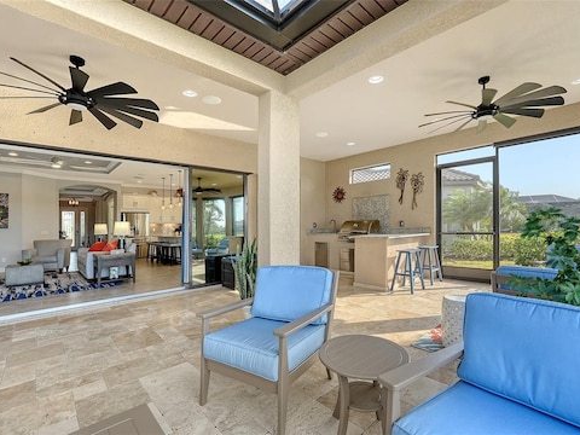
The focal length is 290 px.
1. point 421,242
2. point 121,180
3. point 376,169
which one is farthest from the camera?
point 121,180

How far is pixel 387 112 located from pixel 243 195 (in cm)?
348

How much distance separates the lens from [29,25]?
105 inches

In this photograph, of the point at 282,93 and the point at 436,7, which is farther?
the point at 282,93

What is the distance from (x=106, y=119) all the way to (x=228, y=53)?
1.92 m

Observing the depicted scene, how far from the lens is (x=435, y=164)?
20.0 ft

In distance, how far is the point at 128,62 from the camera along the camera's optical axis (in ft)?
10.6

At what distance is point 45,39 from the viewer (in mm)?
2849

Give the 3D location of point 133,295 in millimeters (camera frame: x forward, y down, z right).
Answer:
(4998, 1310, -2608)

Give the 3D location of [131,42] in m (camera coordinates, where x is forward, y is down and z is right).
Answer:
(2.31, -1.35, -1.22)

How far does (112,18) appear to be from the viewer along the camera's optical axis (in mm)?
2137

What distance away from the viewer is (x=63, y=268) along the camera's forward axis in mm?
7722

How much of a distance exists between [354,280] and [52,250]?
24.9 ft

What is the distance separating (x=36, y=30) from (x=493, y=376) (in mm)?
4273

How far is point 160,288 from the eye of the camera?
18.5 feet

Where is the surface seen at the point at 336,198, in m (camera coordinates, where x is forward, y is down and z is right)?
(8.06, -0.52, 1.33)

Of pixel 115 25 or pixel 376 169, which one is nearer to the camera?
pixel 115 25

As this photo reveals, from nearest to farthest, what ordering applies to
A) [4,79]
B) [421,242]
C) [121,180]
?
[4,79] → [421,242] → [121,180]

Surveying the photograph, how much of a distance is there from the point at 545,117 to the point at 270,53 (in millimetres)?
4895

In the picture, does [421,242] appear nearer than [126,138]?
No

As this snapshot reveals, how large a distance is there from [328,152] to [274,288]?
5583 mm

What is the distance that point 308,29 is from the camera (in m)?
2.49

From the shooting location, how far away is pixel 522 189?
5.11m
